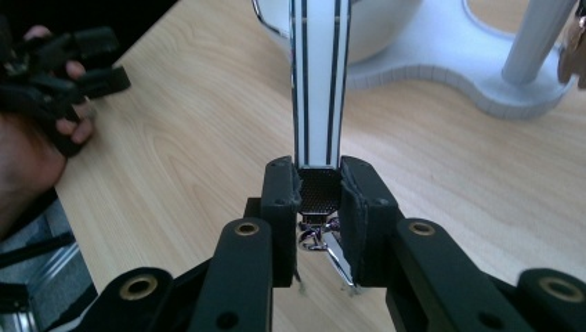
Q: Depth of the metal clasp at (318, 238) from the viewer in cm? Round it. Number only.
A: 10
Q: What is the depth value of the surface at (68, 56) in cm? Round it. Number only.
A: 32
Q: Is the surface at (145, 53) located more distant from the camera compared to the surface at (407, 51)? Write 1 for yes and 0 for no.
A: 1
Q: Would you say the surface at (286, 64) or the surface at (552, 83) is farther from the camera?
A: surface at (286, 64)
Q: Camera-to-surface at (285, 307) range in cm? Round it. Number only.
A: 20
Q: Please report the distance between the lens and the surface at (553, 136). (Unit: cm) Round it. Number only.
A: 19
